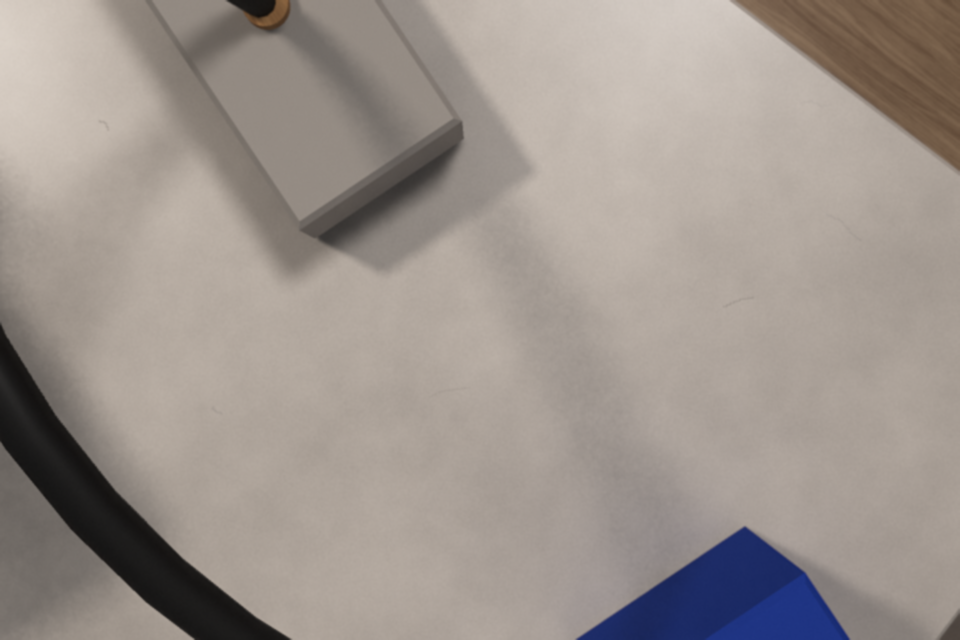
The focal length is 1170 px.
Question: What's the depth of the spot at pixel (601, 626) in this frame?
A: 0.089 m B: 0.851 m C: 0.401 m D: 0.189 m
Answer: C

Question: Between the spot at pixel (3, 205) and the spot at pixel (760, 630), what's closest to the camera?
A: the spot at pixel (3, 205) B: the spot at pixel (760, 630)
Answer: B

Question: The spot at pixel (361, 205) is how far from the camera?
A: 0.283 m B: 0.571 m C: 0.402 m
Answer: C

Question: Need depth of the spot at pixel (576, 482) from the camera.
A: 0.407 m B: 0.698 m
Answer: A

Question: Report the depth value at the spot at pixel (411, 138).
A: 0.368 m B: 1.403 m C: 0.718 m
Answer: A

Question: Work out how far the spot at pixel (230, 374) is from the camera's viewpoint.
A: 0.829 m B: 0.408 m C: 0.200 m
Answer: B

